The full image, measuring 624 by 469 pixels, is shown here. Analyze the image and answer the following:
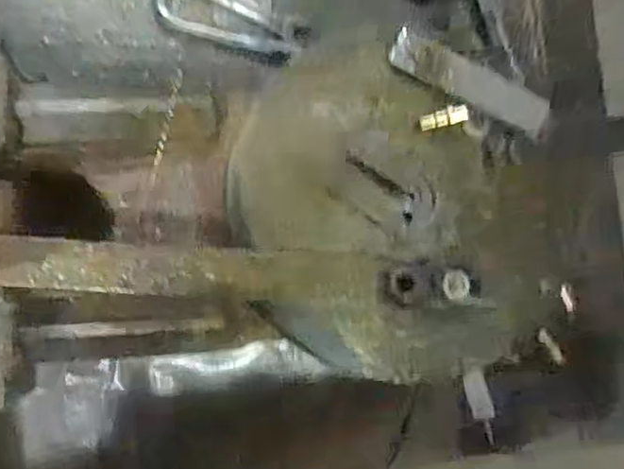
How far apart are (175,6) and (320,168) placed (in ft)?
0.794

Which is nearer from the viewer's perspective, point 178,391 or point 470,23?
point 178,391

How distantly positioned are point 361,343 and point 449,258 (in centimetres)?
6.4

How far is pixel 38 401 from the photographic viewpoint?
0.417 m

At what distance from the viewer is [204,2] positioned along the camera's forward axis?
51.2cm

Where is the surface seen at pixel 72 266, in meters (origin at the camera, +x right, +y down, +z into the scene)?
(-0.117, 0.015, 0.310)

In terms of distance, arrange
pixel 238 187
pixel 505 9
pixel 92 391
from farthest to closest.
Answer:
pixel 505 9 > pixel 92 391 > pixel 238 187

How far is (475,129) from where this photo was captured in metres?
0.374

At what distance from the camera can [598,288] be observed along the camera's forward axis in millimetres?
537

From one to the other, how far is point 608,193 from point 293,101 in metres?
0.277

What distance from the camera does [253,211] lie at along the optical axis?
1.127ft

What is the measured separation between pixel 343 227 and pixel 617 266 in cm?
27.3

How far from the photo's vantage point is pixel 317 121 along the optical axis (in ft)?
1.164

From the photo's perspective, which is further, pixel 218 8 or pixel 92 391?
pixel 218 8

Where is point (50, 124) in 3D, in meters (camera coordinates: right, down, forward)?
(-0.150, -0.063, 0.361)

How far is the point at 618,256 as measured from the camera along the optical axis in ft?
1.733

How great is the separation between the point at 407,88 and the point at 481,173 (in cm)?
6.1

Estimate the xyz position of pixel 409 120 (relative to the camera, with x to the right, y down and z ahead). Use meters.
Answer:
(0.050, -0.061, 0.365)

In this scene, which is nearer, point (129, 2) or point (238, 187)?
point (238, 187)

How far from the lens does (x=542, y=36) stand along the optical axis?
1.781ft

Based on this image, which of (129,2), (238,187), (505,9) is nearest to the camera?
(238,187)

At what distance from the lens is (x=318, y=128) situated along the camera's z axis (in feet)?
1.162

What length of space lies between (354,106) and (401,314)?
11.2cm
